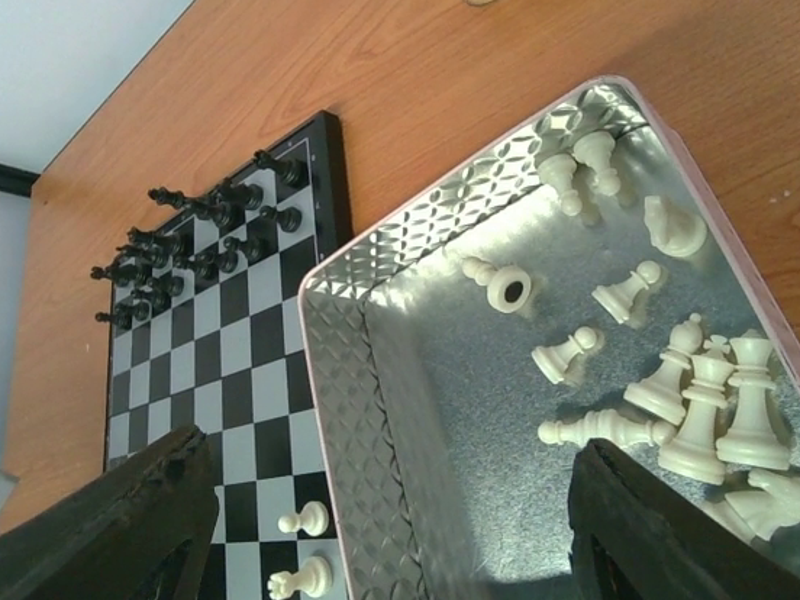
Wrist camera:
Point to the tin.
x=405, y=397
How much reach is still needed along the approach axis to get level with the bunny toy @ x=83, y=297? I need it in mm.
I can't spot any bunny toy.
